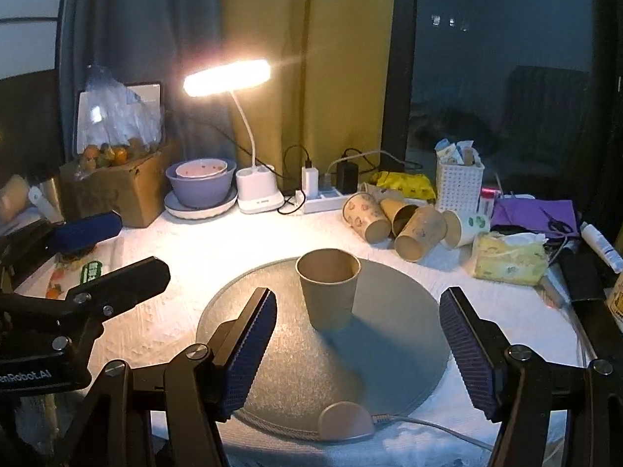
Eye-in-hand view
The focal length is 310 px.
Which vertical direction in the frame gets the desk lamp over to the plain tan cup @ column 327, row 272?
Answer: down
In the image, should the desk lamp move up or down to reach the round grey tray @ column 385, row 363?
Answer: down
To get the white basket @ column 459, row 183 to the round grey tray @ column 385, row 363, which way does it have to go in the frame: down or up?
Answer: down
